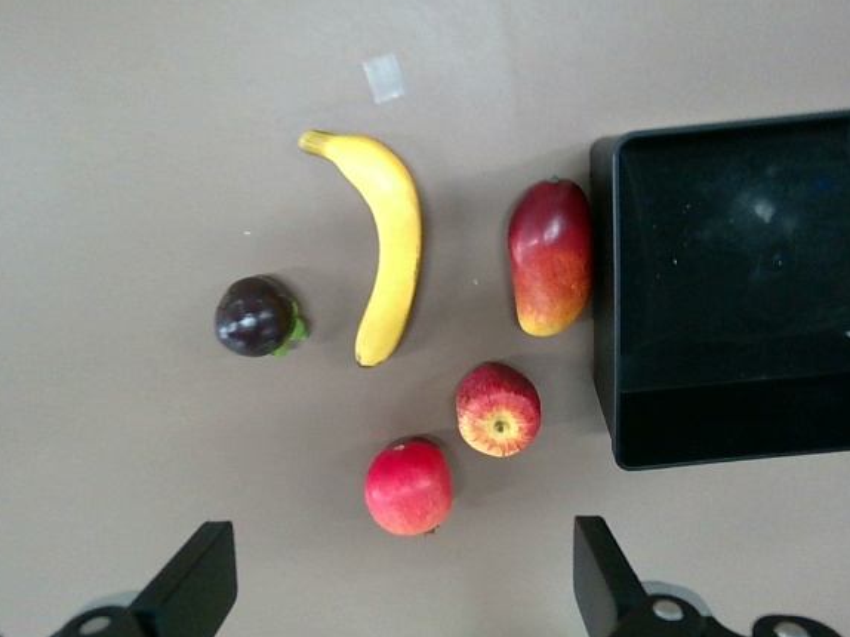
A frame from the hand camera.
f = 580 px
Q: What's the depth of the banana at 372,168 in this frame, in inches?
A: approximately 16.5 in
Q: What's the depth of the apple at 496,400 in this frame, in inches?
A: approximately 17.6 in
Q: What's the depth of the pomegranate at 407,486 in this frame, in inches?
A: approximately 18.6 in
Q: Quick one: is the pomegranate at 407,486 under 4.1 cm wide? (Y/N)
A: N
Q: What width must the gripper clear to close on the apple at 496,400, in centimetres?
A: approximately 6.5 cm
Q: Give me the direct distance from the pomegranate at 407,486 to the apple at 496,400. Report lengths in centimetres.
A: approximately 10.6 cm
